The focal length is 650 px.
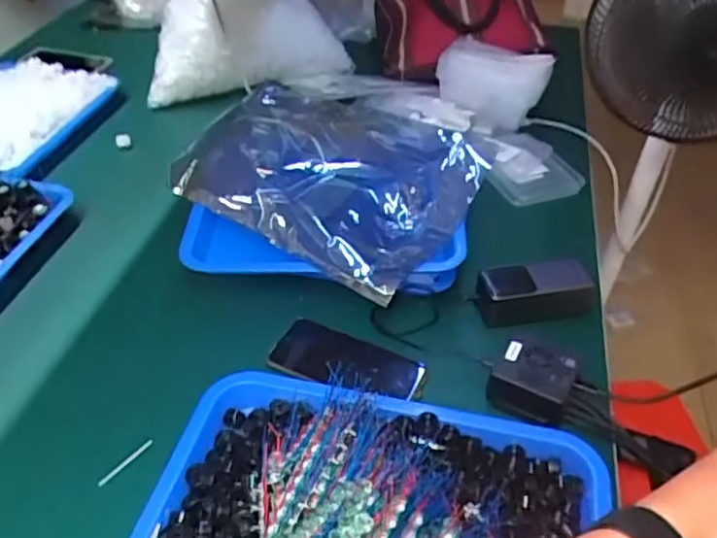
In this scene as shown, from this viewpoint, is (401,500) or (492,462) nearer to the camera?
(401,500)

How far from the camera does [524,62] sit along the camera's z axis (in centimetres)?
94.1

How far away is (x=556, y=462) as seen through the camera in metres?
0.601

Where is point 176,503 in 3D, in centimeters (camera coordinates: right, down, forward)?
(-15.9, 20.4, 56.2)

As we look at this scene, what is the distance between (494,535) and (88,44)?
107.6cm

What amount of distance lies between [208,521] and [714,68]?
0.821m

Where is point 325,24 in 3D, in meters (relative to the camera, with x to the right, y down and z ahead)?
(-0.061, -0.456, 1.205)

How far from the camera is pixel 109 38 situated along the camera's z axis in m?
1.162

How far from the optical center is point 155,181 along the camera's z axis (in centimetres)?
80.8

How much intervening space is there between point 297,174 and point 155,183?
18.8 cm

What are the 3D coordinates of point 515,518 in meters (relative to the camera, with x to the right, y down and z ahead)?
(0.135, 0.214, 0.555)

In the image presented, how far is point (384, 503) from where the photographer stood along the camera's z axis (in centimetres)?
50.4

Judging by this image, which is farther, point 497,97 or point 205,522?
point 497,97

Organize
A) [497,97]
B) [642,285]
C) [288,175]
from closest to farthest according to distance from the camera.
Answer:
[288,175] → [497,97] → [642,285]

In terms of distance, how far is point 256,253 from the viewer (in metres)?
0.732

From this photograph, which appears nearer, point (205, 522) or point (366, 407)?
point (205, 522)

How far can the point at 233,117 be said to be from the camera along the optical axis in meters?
0.815

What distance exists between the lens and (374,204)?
0.773 m

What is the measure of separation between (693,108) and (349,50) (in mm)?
641

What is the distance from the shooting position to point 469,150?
78.1cm

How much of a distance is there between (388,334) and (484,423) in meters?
0.162

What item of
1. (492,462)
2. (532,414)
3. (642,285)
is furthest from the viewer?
(642,285)

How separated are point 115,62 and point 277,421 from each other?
0.850 metres
